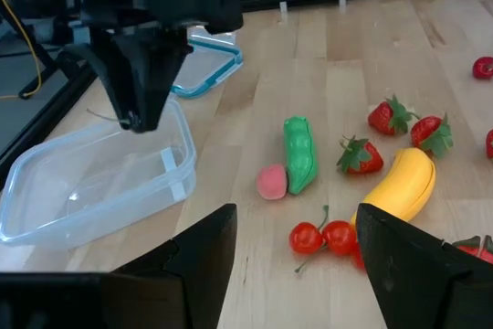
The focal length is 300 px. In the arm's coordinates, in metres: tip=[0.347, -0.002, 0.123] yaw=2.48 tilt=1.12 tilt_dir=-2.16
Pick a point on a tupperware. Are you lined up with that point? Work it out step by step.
Tupperware: at (97, 191)
Where the gripper would land, going straight down: (316, 325)
Offset right in the picture: about -0.223 m
Offset up in the picture: about 0.141 m
Picture right, in the arm's axes = (cos(yaw), sin(yaw)) = (cos(2.48), sin(2.48)) = (-0.789, 0.614)
Picture up, in the arm's axes = (-sin(yaw), cos(yaw)) = (-0.614, -0.789)
Move = offset right * picture right + offset up * picture up = -0.223 * (-0.789, 0.614) + 0.141 * (-0.614, -0.789) = (0.089, -0.248) m
New position = tip + move = (0.347, -0.002) + (0.089, -0.248) = (0.436, -0.250) m
Distance to move = sqrt(0.089^2 + (-0.248)^2) = 0.263 m
Lined up (within 0.02 m)? 0.263 >= 0.02, so no
